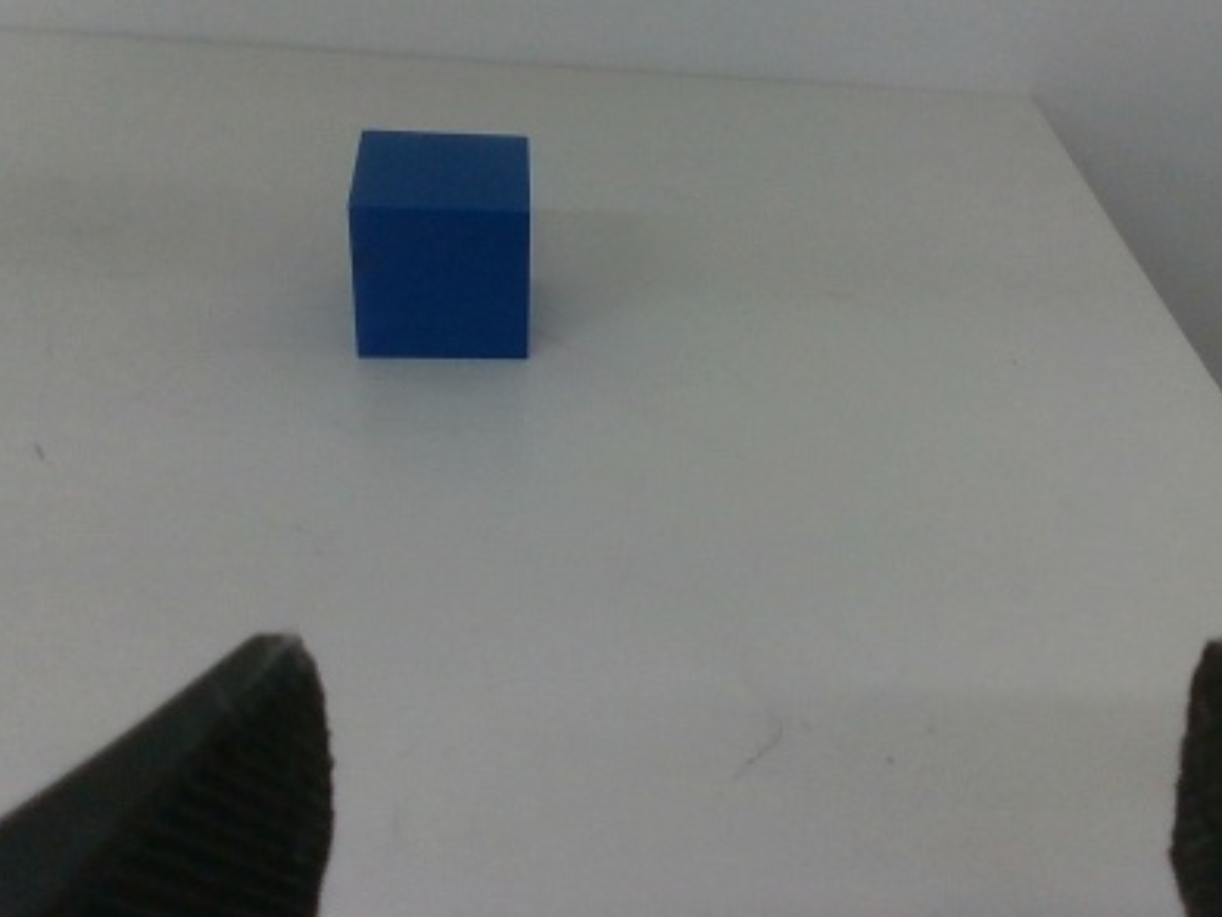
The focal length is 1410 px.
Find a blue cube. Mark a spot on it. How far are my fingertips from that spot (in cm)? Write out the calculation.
Where the fingertips would meet: at (755, 743), depth ≈ 11.9 cm
Blue cube: at (444, 182), depth ≈ 42.1 cm
Ahead = object depth - fingertip depth = 42.1 - 11.9 = 30.2 cm
Right of the fingertips ≈ -7.4 cm
Down from the fingertips ≈ -8.6 cm
Distance = sqrt(ahead^2 + right^2 + down^2) = sqrt(30.2^2 + (-7.4)^2 + (-8.6)^2) = 32.3 cm
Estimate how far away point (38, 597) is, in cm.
32.6
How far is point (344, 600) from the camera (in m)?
0.334
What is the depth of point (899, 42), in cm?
64.9
